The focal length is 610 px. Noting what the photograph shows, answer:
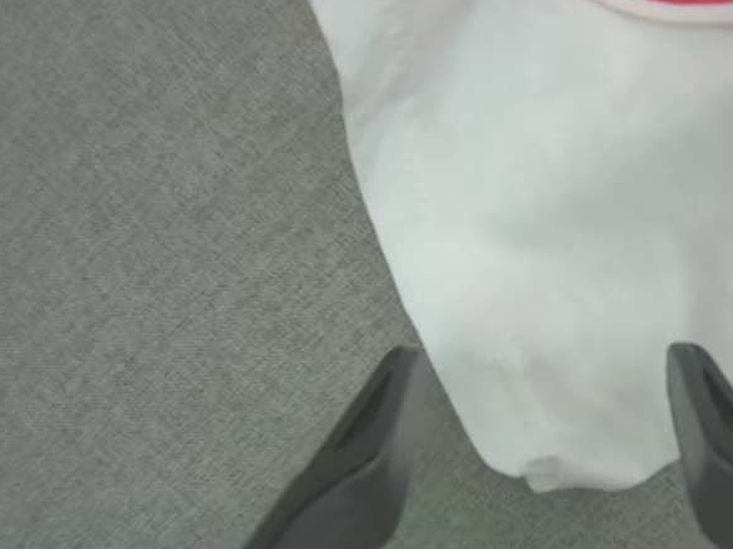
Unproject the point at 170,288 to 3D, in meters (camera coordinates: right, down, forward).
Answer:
(-0.045, 0.004, 0.159)

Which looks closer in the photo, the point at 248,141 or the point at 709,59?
the point at 709,59

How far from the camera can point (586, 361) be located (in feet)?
0.413

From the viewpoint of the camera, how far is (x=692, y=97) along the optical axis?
0.110 metres

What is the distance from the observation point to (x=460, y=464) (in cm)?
13.8

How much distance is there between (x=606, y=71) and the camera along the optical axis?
0.126m

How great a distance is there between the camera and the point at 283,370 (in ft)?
0.491

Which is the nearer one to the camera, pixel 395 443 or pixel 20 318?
pixel 395 443

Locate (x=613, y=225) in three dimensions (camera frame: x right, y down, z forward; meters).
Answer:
(0.054, -0.011, 0.127)

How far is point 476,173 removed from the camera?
13.6cm

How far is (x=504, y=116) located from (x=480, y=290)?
3.9 cm

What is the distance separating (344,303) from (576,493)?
70mm

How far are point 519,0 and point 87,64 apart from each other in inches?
4.17

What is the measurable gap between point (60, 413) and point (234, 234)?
0.200 ft

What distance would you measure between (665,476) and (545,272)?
0.056m

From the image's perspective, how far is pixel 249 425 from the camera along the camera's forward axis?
151 mm

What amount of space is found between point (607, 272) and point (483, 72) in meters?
0.052

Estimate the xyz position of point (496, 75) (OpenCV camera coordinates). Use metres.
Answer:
(0.029, -0.044, 0.136)

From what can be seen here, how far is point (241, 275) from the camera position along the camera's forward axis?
154 mm

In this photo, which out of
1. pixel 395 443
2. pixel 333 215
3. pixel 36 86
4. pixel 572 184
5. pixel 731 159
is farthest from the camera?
pixel 36 86

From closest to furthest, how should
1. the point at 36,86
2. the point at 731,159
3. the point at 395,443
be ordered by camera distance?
the point at 395,443 → the point at 731,159 → the point at 36,86

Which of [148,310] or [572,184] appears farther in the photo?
[148,310]

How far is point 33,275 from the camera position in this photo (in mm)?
169
